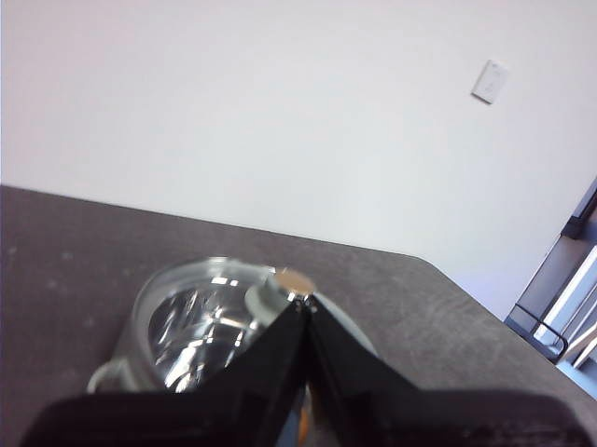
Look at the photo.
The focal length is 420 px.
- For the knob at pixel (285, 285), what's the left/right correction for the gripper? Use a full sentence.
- The TCP must translate sideways to align with the knob at pixel (285, 285), by 0.017 m left.
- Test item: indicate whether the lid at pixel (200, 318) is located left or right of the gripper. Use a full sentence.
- Relative to the end effector, the lid at pixel (200, 318) falls on the left.
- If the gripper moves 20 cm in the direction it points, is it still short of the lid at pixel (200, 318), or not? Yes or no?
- yes
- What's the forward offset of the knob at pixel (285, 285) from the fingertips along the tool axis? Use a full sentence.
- Along the gripper's pointing direction, the knob at pixel (285, 285) lies ahead of the fingertips by 0.210 m.
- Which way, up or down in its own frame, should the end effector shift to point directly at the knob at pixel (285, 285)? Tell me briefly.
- It's down.
